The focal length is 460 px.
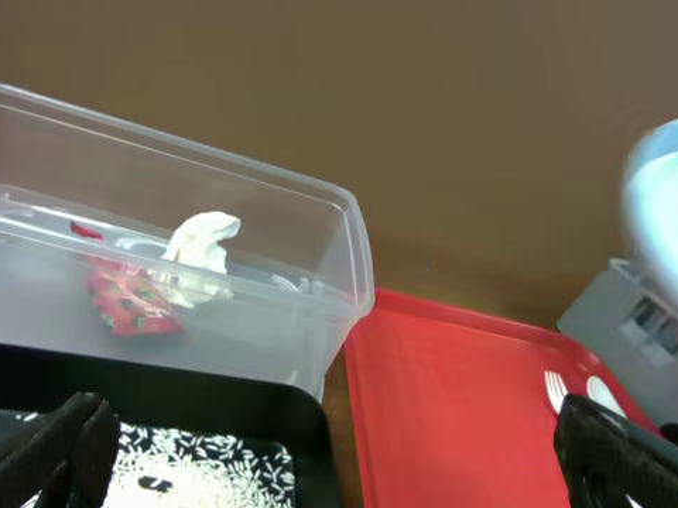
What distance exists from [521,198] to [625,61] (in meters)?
0.21

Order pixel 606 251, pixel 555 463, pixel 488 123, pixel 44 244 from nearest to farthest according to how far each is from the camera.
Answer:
pixel 44 244 < pixel 555 463 < pixel 488 123 < pixel 606 251

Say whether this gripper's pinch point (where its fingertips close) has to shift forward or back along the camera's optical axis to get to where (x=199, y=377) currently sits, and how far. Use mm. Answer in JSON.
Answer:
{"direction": "forward", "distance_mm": 165}

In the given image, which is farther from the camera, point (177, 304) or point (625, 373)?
point (625, 373)

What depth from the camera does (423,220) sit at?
0.66 meters

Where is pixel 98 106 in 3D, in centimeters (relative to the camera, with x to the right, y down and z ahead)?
(-28.8, -17.6, 54.3)

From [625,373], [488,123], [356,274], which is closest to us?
[356,274]

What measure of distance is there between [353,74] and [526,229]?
13.52 inches

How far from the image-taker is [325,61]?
0.54 metres

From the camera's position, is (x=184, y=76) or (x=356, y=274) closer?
(x=356, y=274)

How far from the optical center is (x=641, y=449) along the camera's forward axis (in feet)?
0.23

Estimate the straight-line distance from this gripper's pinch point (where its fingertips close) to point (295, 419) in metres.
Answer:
0.20

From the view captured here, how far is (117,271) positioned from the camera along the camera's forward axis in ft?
0.79

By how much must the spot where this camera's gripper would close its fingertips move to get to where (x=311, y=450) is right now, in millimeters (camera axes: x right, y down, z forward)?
(-15, 80, 169)

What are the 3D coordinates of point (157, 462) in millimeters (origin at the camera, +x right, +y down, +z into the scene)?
(-99, 114, 248)

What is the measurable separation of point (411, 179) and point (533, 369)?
0.956 ft

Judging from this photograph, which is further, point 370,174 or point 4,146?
point 370,174

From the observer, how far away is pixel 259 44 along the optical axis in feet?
1.73

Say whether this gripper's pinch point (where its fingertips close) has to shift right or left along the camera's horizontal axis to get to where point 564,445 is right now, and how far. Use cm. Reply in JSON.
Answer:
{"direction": "right", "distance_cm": 4.7}

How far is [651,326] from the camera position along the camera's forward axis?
0.46m

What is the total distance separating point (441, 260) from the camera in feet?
2.02

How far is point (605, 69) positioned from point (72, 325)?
643 millimetres

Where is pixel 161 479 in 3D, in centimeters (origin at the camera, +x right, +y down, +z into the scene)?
(-9.4, 12.0, 24.1)

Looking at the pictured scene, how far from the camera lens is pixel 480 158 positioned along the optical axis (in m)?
0.62

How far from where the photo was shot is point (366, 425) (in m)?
0.32

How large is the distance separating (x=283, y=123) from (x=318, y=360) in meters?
0.38

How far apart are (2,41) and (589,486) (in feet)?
2.13
